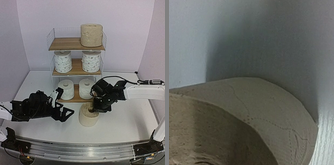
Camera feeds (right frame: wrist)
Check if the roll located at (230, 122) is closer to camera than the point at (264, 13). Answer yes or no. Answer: yes
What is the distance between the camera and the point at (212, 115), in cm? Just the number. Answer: 7.3
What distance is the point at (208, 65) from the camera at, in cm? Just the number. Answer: 19.9
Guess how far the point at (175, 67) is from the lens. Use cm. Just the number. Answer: 21.7
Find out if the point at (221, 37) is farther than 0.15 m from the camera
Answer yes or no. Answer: yes
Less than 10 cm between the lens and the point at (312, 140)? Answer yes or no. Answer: no
